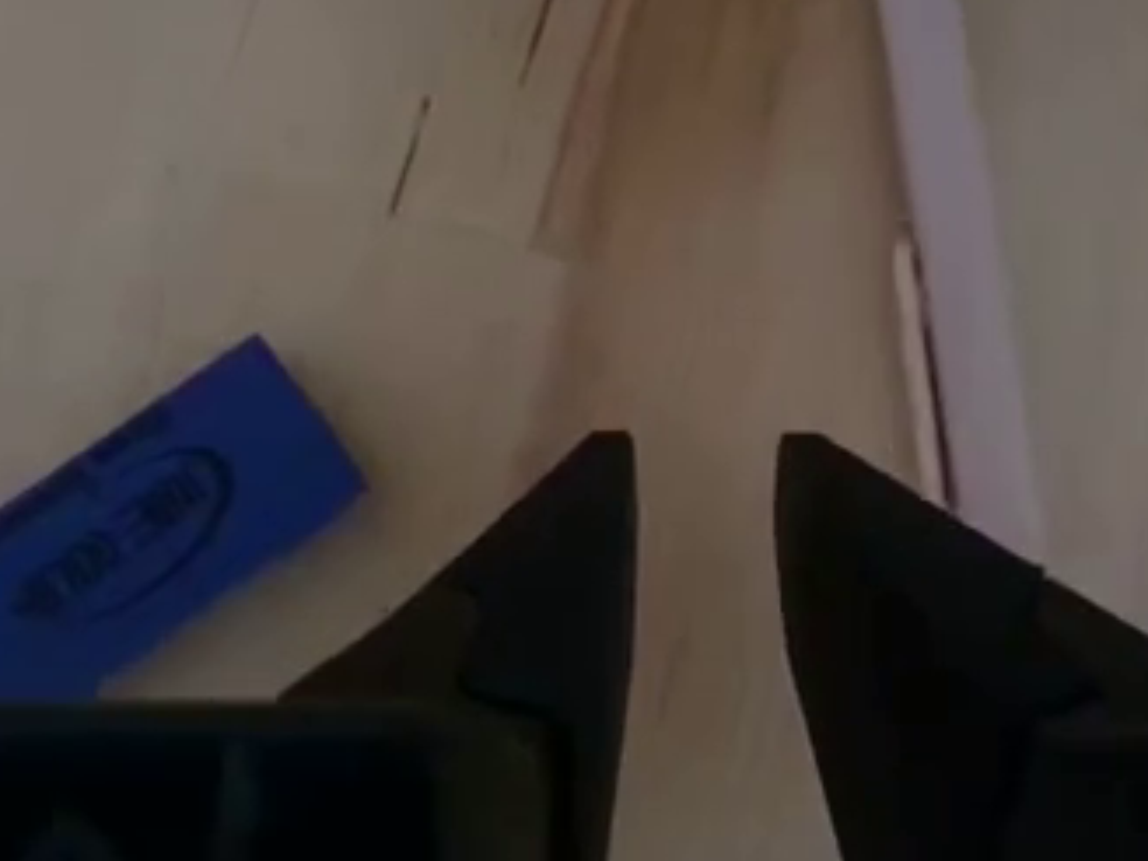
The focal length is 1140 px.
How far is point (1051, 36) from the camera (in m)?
0.141
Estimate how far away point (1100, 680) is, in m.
0.061
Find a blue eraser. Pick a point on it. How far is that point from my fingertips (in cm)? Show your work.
Where the fingertips would meet: pixel (725, 498), depth ≈ 11.0 cm
Blue eraser: pixel (40, 603), depth ≈ 11.5 cm
Forward = object depth - fingertip depth = 11.5 - 11.0 = 0.5 cm
Right of the fingertips ≈ -7.0 cm
Down from the fingertips ≈ 1.2 cm
Total distance = √(forward² + right² + down²) = √(0.5² + (-7.0)² + 1.2²) = 7.1 cm
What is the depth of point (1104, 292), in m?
0.138
